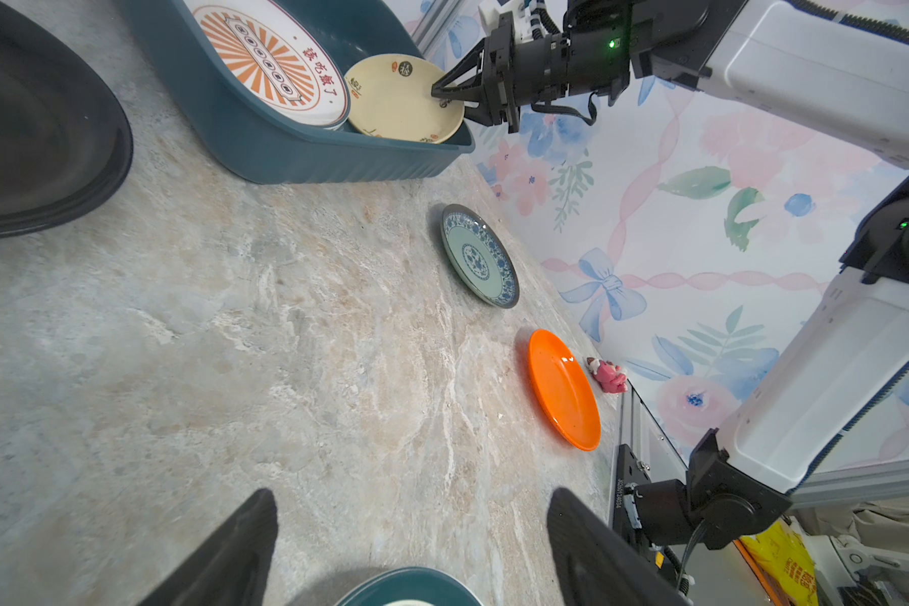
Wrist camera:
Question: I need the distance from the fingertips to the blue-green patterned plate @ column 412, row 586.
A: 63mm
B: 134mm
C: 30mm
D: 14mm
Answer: B

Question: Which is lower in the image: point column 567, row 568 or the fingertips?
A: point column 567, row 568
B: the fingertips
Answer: A

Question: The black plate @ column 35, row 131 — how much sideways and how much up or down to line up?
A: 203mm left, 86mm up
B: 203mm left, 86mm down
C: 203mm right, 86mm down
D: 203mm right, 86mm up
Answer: A

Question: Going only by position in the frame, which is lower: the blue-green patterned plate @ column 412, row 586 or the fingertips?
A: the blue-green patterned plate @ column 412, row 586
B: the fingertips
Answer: A

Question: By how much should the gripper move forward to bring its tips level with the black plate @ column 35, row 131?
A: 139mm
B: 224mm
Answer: A

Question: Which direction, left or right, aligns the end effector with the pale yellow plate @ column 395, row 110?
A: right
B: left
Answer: B

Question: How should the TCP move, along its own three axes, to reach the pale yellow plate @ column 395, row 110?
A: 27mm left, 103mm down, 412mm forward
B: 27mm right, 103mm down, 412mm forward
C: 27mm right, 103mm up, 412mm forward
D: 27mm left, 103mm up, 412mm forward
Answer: D

